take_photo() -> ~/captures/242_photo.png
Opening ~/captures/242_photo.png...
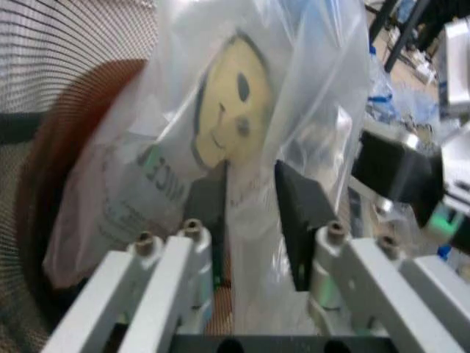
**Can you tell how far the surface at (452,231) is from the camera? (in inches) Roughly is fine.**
Its depth is about 6 inches.

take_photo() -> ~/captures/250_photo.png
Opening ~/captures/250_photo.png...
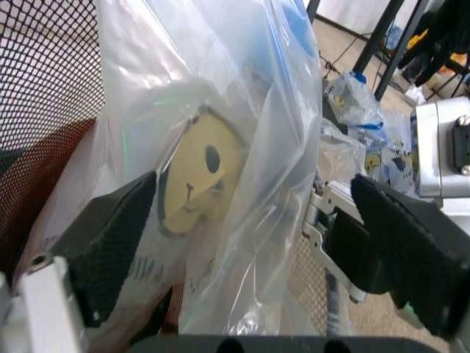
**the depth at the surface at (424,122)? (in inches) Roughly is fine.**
Approximately 6 inches.

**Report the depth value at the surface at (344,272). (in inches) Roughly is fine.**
6 inches from the camera.

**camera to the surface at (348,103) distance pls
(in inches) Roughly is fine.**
Roughly 44 inches.

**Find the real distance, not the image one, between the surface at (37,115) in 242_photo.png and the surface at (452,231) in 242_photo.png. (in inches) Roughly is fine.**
It comes to 23 inches.

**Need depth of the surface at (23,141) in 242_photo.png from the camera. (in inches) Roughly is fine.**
I'd say 17 inches.

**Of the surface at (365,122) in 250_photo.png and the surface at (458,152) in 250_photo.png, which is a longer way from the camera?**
The surface at (365,122) in 250_photo.png sits farther back.

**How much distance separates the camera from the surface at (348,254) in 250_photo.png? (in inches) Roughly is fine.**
6 inches, roughly.

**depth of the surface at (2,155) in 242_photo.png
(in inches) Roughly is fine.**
It's 17 inches away.

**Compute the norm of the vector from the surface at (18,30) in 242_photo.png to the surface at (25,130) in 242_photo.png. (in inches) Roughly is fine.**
Best guess: 6 inches.

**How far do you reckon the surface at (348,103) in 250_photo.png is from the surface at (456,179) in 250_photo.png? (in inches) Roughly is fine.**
I'd say 43 inches.

